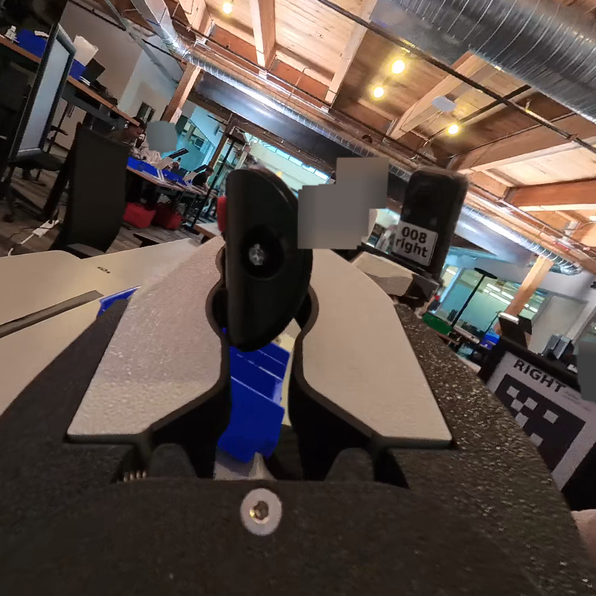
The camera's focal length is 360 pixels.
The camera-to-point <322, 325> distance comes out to 0.09 meters.
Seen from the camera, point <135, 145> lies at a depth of 4.37 meters.
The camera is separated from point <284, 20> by 4.55 meters.
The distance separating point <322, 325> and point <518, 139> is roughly 5.78 meters.
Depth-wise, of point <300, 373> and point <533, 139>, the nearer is point <300, 373>.
